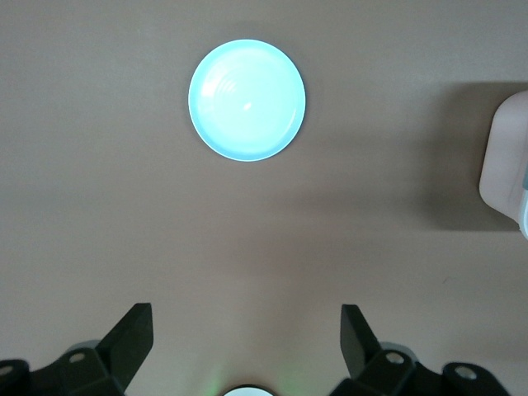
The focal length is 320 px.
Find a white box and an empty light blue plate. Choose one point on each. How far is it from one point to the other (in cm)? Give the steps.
White box: pixel (503, 165), depth ≈ 48.2 cm
Empty light blue plate: pixel (247, 99), depth ≈ 51.5 cm
Gap in the image plane ≈ 40.7 cm
Depth gap = 51.5 − 48.2 = 3.3 cm
Straight-line distance = √(gap in the image plane² + depth gap²) = √(40.7² + 3.3²) = 40.8 cm
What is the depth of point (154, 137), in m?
0.538
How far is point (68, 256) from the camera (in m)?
0.599
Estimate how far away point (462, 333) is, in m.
0.649
